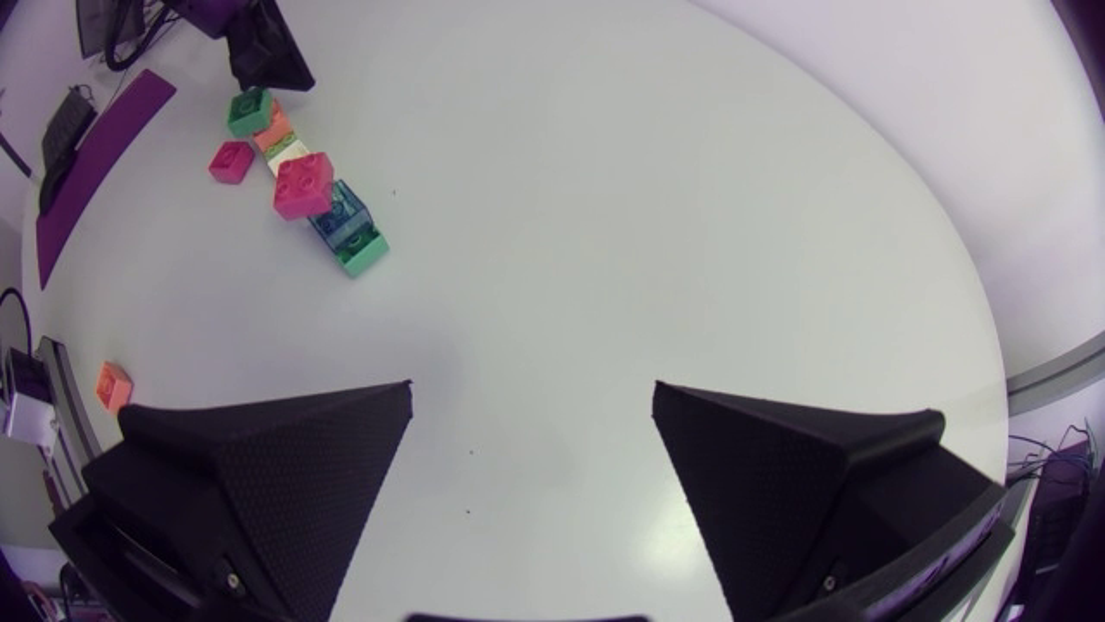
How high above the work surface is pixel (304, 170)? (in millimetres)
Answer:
66
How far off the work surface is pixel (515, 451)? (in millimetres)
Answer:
0
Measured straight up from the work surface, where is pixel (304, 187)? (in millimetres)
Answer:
68
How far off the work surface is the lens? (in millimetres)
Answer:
227
